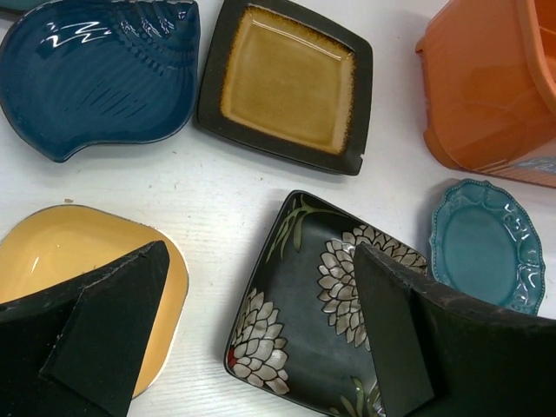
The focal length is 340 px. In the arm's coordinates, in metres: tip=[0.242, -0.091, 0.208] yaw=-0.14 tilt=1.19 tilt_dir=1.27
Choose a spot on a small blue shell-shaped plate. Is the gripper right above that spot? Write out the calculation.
Small blue shell-shaped plate: pixel (97, 71)
Spot straight below the gripper: (190, 281)
Offset right in the image ≈ -0.103 m
Offset up in the image ≈ 0.185 m
Image right, in the arm's axes = (cos(yaw), sin(yaw)) = (cos(-0.14), sin(-0.14)) = (0.990, -0.140)
Image up, in the arm's axes = (-sin(yaw), cos(yaw)) = (0.140, 0.990)
Move = offset right × image right + offset up × image up = -0.103 × (0.990, -0.140) + 0.185 × (0.140, 0.990) = (-0.076, 0.198) m
Goal = tip + move = (0.242, -0.091) + (-0.076, 0.198) = (0.166, 0.107) m
Length of the move = √((-0.076)² + 0.198²) = 0.212 m
Lined up (within 0.02 m)? 0.212 ≥ 0.02, so no
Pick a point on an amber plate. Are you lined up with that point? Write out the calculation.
Amber plate: pixel (287, 87)
Spot straight below the gripper: (190, 281)
Offset right in the image ≈ 0.093 m
Offset up in the image ≈ 0.225 m
Image right, in the arm's axes = (cos(yaw), sin(yaw)) = (cos(-0.14), sin(-0.14)) = (0.990, -0.140)
Image up, in the arm's axes = (-sin(yaw), cos(yaw)) = (0.140, 0.990)
Move = offset right × image right + offset up × image up = 0.093 × (0.990, -0.140) + 0.225 × (0.140, 0.990) = (0.124, 0.210) m
Goal = tip + move = (0.242, -0.091) + (0.124, 0.210) = (0.366, 0.119) m
Length of the move = √(0.124² + 0.210²) = 0.244 m
Lined up (within 0.02 m)? 0.244 ≥ 0.02, so no
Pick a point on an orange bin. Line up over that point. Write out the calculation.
Orange bin: pixel (487, 51)
Spot straight below the gripper: (190, 281)
Offset right in the image ≈ 0.282 m
Offset up in the image ≈ 0.245 m
Image right, in the arm's axes = (cos(yaw), sin(yaw)) = (cos(-0.14), sin(-0.14)) = (0.990, -0.140)
Image up, in the arm's axes = (-sin(yaw), cos(yaw)) = (0.140, 0.990)
Move = offset right × image right + offset up × image up = 0.282 × (0.990, -0.140) + 0.245 × (0.140, 0.990) = (0.313, 0.203) m
Goal = tip + move = (0.242, -0.091) + (0.313, 0.203) = (0.555, 0.112) m
Length of the move = √(0.313² + 0.203²) = 0.373 m
Already lined up (within 0.02 m)? 0.373 ≥ 0.02, so no
